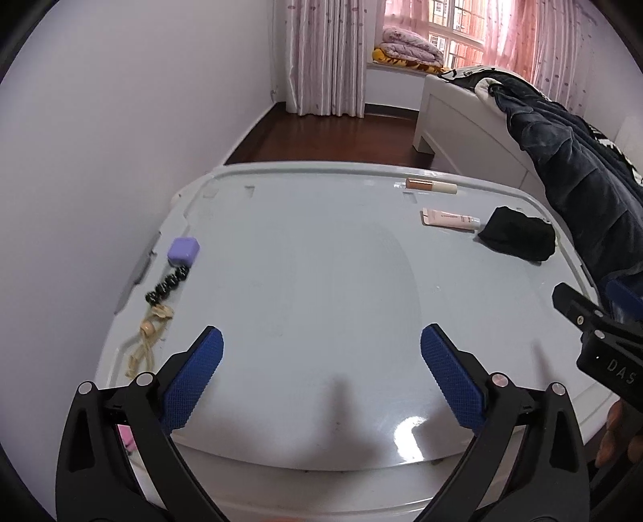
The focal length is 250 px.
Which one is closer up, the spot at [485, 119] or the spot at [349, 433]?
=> the spot at [349, 433]
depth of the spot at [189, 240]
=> 237mm
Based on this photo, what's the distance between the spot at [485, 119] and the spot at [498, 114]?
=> 96mm
